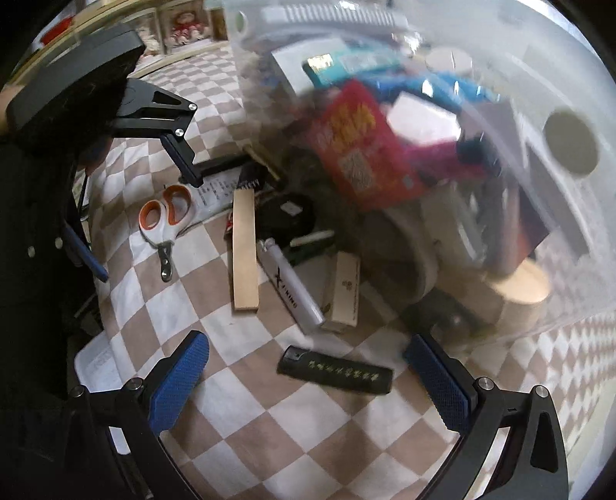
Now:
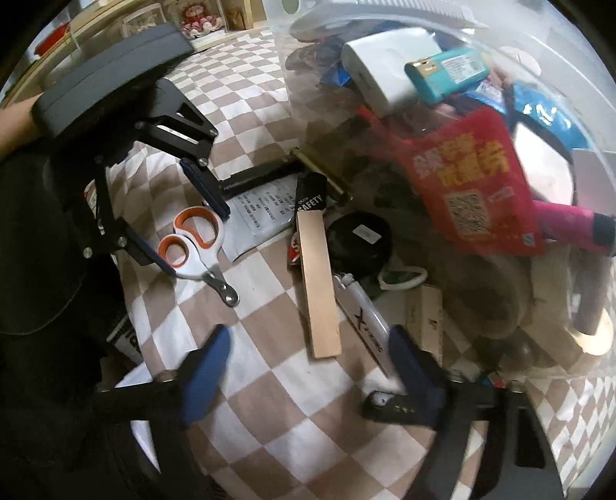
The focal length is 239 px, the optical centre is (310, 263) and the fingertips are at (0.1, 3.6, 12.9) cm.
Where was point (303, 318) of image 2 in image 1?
[230, 277]
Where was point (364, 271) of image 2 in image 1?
[287, 240]
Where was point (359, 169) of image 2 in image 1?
[294, 159]
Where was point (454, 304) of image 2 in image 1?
[377, 275]
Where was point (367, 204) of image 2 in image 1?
[298, 186]
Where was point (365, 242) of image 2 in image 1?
[287, 215]
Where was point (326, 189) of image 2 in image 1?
[265, 176]
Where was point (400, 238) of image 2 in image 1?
[322, 213]
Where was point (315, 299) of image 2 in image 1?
[239, 260]
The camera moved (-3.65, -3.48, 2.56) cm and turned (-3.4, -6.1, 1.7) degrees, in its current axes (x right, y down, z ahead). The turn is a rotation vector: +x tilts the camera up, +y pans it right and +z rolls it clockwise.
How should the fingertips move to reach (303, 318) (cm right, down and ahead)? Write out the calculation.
In image 1: (230, 277)
Lens distortion: small
Without the rotation = (230, 277) rotated by (3.4, 6.1, -1.7) degrees = (258, 265)
Shift in y = 265 - 318 = -53 px
Pixels from centre = 265 - 263 = 2 px
Depth = (focal length * move down - pixels from centre * move ahead) / shift = (239 * (-3.48) - 2 * 2.56) / (-53) = (-831.72 - 5.12) / (-53) = -836.84 / (-53) = 15.8 cm
Right of the camera = (x - centre x) * depth / focal length = (303 - 310) * 15.8 / 239 = -0.5 cm
Down from the camera = (y - centre y) * depth / focal length = (318 - 263) * 15.8 / 239 = 3.6 cm
From the fingertips = (right, down, depth) - fingertips = (-0.5, 3.6, 15.8) - (0.1, 3.6, 12.9) = (-0.6, 0.0, 2.9) cm
Would closing now pinch that exact spot? no
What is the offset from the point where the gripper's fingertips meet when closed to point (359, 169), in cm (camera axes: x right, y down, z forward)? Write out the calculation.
In image 1: (294, 159)
Lens distortion: too large to triangulate
Depth: about 15.2 cm
Right of the camera: about 3.4 cm
Down from the camera: about -6.5 cm
From the fingertips = (right, down, depth) - fingertips = (3.4, -6.5, 15.2) - (0.1, 3.6, 12.9) = (3.3, -10.1, 2.3) cm
Would closing now pinch that exact spot? no
